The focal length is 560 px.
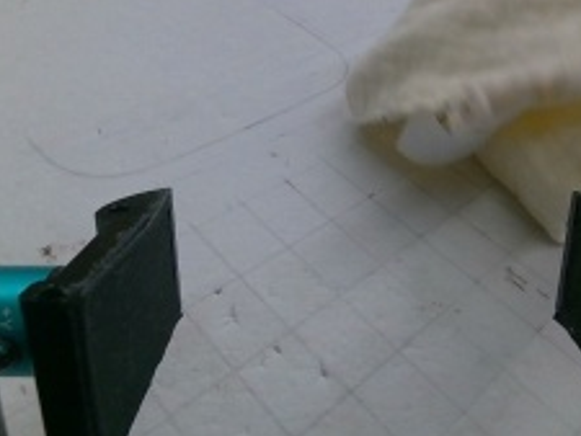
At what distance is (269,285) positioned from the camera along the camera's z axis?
0.172 meters

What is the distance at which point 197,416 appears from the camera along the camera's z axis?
0.466 feet

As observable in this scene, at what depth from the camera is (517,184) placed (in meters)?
0.202

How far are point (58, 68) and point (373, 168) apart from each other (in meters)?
0.139

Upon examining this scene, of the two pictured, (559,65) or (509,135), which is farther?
(509,135)

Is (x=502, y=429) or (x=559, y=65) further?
(x=559, y=65)

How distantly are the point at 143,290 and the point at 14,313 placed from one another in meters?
0.018

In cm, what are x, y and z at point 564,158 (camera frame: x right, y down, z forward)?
(9.7, -2.1, 19.3)

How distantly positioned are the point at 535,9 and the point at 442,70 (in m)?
0.035

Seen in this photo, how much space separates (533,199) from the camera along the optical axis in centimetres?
19.8

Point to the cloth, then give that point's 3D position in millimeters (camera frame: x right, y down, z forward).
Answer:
[569,32], at (88, -59, 171)

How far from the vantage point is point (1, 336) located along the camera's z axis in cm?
7.4

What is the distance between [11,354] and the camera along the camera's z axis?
0.073m

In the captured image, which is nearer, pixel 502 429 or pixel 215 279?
pixel 502 429

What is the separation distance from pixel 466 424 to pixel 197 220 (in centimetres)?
10.2

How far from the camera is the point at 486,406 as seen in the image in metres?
0.151

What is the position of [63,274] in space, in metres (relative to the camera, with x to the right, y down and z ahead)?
(-0.029, 0.007, 0.073)

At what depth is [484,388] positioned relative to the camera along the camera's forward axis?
15.4cm
